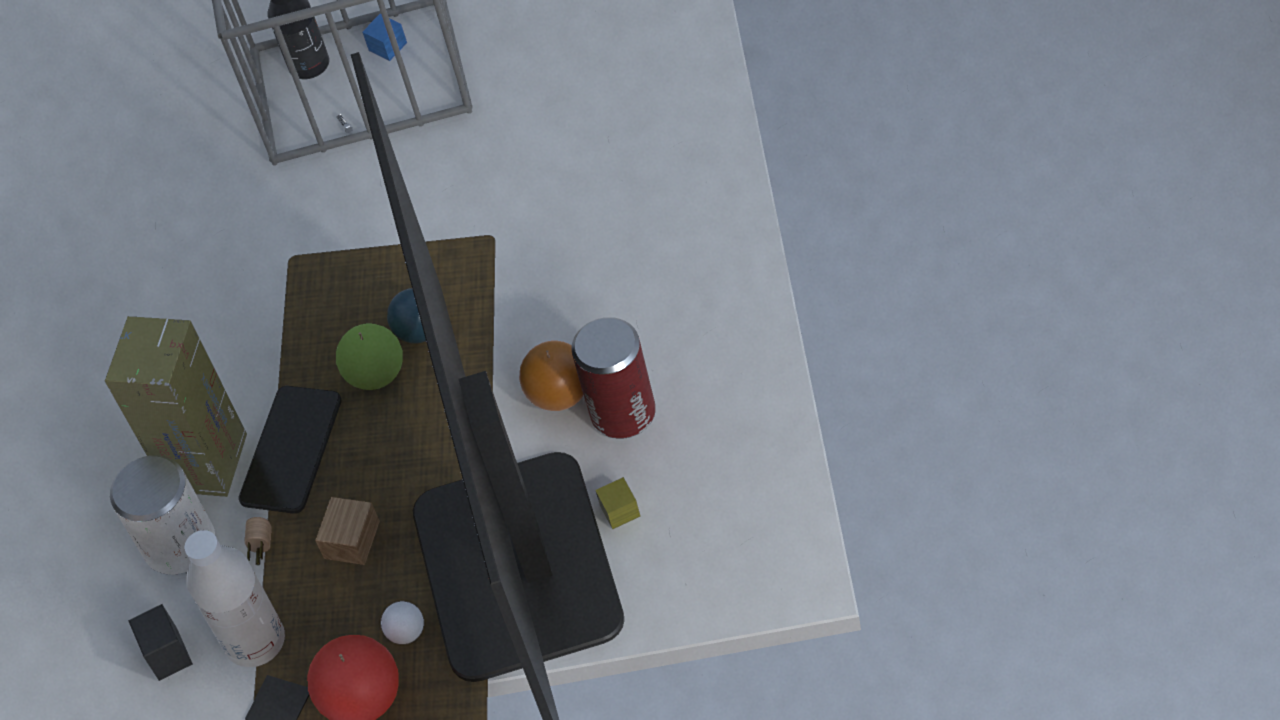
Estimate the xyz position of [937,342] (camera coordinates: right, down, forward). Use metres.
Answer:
(0.423, -0.025, 3.494)

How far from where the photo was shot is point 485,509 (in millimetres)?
1942

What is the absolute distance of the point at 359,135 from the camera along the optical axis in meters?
2.69

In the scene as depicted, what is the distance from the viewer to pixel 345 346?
2464 mm

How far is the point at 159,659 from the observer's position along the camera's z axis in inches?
91.11

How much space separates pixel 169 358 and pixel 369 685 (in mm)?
364

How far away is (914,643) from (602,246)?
916 millimetres

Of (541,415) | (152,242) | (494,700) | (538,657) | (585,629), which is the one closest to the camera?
(538,657)

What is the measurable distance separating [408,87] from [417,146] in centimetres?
7.1

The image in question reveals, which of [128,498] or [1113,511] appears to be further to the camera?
[1113,511]

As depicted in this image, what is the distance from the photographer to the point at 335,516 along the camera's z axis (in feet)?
7.79

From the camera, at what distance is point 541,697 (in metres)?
1.99

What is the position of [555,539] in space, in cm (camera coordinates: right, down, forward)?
(-8.1, 17.2, 235.6)

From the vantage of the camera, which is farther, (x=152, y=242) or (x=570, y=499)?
(x=152, y=242)

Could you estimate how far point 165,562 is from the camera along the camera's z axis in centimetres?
238.3

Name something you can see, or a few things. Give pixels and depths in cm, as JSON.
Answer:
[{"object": "bottle", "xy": [232, 601], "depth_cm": 223.9}, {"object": "block", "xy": [160, 642], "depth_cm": 230.6}]

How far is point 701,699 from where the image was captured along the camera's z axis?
3.22 meters

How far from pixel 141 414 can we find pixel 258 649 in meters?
0.25
